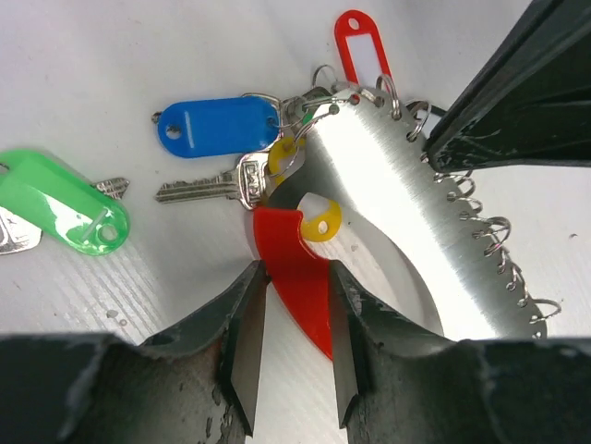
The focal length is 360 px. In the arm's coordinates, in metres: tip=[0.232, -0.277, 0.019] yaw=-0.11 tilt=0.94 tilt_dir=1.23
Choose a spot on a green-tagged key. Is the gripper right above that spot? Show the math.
Green-tagged key: pixel (40, 190)
Where the gripper would land: (295, 267)
Error right in the picture ≈ -0.091 m
Error up in the picture ≈ 0.029 m
Picture right, in the arm's axes = (cos(yaw), sin(yaw)) = (cos(-0.11), sin(-0.11)) = (0.994, -0.110)
Picture up, in the arm's axes = (-sin(yaw), cos(yaw)) = (0.110, 0.994)
Move = error right × picture right + error up × picture up = -0.091 × (0.994, -0.110) + 0.029 × (0.110, 0.994) = (-0.087, 0.039) m
Goal = tip + move = (0.232, -0.277) + (-0.087, 0.039) = (0.145, -0.238) m
Distance to move = √((-0.087)² + 0.039²) = 0.095 m
Lined up (within 0.02 m)? 0.095 ≥ 0.02, so no
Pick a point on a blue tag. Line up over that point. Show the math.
Blue tag: pixel (238, 125)
Where the gripper would land: (295, 267)
Error right in the picture ≈ -0.023 m
Error up in the picture ≈ 0.058 m
Picture right, in the arm's axes = (cos(yaw), sin(yaw)) = (cos(-0.11), sin(-0.11)) = (0.994, -0.110)
Picture up, in the arm's axes = (-sin(yaw), cos(yaw)) = (0.110, 0.994)
Move = error right × picture right + error up × picture up = -0.023 × (0.994, -0.110) + 0.058 × (0.110, 0.994) = (-0.016, 0.060) m
Goal = tip + move = (0.232, -0.277) + (-0.016, 0.060) = (0.216, -0.217) m
Distance to move = √((-0.016)² + 0.060²) = 0.062 m
Lined up before the move (within 0.02 m)? 0.062 ≥ 0.02, so no
